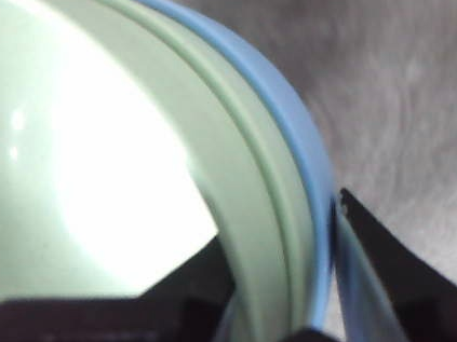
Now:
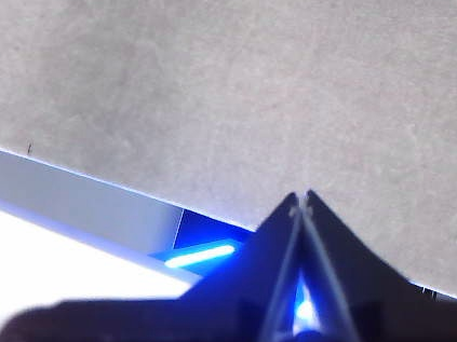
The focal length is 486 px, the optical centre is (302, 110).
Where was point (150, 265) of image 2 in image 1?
out of view
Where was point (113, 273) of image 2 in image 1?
out of view
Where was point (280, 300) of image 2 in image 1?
on the gripper
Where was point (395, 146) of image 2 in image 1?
out of view
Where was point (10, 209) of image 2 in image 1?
out of view
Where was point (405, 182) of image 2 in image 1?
out of view
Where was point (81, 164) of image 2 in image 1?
out of view
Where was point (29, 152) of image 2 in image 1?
out of view
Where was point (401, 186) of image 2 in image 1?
out of view
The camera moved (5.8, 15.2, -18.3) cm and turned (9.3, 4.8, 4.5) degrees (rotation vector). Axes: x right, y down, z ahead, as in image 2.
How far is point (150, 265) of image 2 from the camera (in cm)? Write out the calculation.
In image 1: out of view, so can't triangulate
Depth ~ 38.2 cm
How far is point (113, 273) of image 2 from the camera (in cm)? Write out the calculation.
In image 1: out of view, so can't triangulate
Depth ~ 38.5 cm
